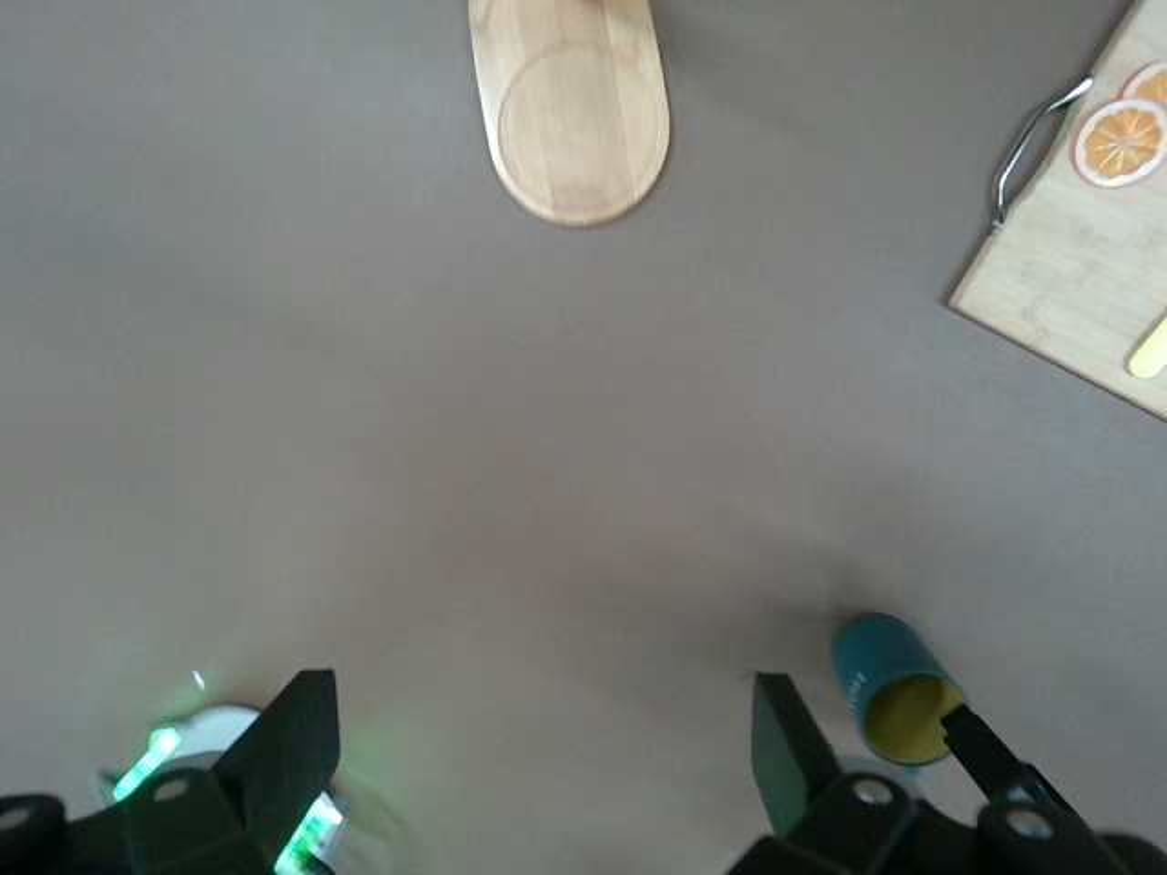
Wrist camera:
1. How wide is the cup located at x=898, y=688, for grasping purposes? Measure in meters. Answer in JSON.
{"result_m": 0.075}
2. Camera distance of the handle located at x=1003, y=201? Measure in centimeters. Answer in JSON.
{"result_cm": 51.6}
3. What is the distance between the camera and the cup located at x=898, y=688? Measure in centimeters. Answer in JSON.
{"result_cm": 54.9}
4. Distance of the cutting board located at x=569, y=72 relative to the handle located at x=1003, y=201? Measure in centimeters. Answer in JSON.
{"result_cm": 33.3}
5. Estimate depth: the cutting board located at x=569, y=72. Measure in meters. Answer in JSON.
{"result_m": 0.517}
